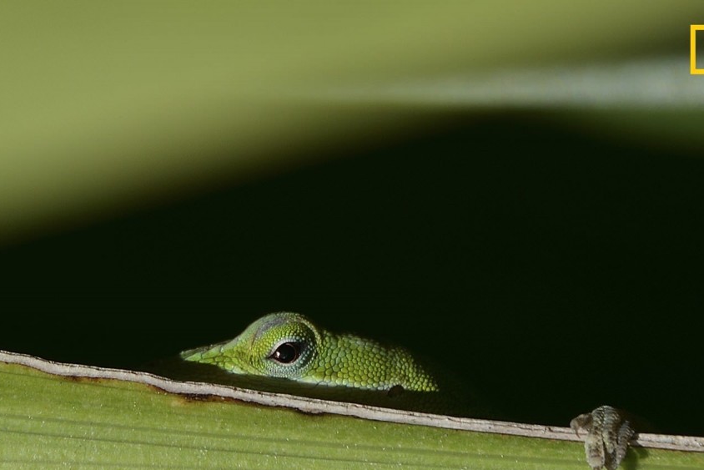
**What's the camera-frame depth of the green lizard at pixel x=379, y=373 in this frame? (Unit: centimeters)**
11.2 cm.

